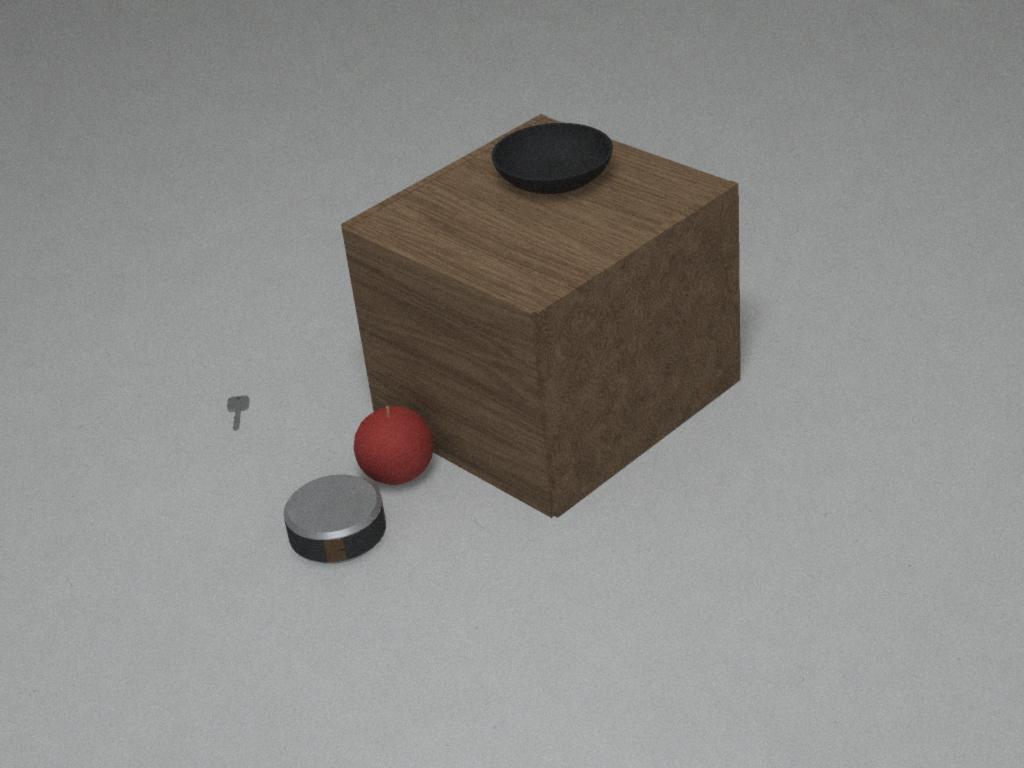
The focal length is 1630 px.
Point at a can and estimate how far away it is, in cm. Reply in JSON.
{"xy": [335, 519], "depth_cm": 137.3}
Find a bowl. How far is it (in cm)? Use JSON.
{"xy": [552, 157], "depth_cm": 147.8}
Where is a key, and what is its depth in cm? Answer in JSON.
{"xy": [237, 407], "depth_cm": 157.3}
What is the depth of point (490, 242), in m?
1.376
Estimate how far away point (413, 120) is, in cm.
205.5
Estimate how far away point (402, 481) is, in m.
1.439
